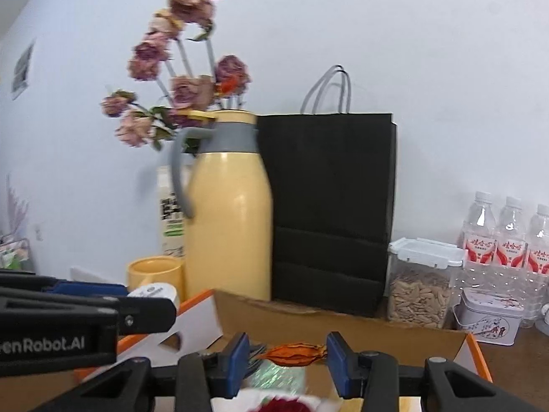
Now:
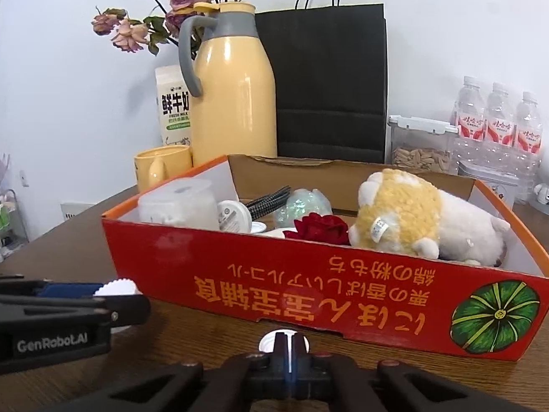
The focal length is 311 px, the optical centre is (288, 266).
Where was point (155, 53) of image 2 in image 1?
[158, 149]
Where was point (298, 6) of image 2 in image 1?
[305, 106]
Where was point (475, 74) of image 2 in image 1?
[488, 190]
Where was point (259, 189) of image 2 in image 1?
[242, 328]
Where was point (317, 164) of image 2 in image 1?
[303, 313]
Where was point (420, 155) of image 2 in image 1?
[419, 289]
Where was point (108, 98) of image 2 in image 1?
[120, 177]
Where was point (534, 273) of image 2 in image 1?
out of view
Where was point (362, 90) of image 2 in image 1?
[364, 214]
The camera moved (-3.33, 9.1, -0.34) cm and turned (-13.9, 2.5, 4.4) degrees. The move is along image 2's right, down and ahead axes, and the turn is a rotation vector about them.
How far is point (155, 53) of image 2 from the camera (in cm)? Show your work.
Same point in image 1: (158, 149)
Lens distortion: too large to triangulate
Depth ≈ 46.2 cm
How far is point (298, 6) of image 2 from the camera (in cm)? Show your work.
Same point in image 1: (305, 106)
Lens distortion: too large to triangulate
Depth ≈ 47.4 cm
